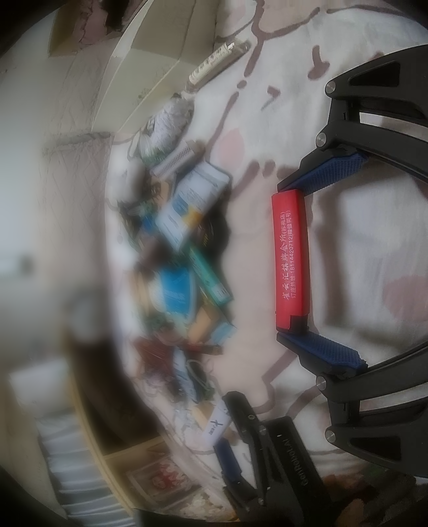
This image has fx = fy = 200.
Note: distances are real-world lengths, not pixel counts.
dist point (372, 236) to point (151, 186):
294 mm
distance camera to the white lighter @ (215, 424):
142 mm
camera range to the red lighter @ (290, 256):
96 mm
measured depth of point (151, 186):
283 mm
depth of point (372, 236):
90 mm
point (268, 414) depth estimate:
172 mm
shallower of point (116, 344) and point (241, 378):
point (241, 378)
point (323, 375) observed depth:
64 mm
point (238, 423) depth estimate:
110 mm
